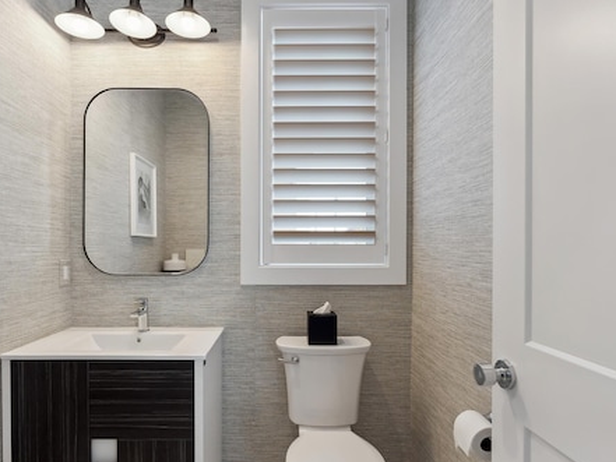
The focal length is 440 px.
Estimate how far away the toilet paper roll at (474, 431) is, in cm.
103.9
